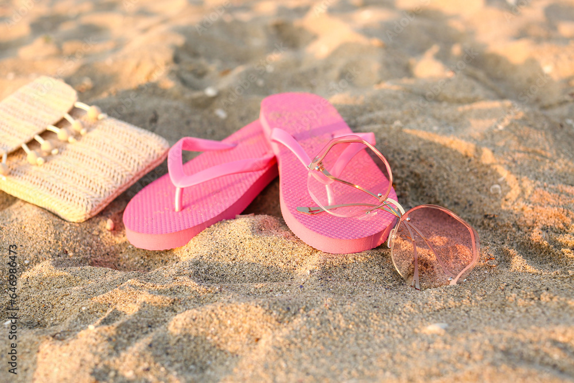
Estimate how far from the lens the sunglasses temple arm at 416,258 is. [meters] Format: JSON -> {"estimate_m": 0.385}
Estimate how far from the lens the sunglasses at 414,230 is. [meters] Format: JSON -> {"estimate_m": 0.409}
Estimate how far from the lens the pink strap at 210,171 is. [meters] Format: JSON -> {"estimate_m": 0.434}
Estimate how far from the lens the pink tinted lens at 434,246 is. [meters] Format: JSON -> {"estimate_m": 0.404}
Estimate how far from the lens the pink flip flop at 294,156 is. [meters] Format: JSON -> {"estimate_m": 0.465}
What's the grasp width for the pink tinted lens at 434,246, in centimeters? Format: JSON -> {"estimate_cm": 6.0}
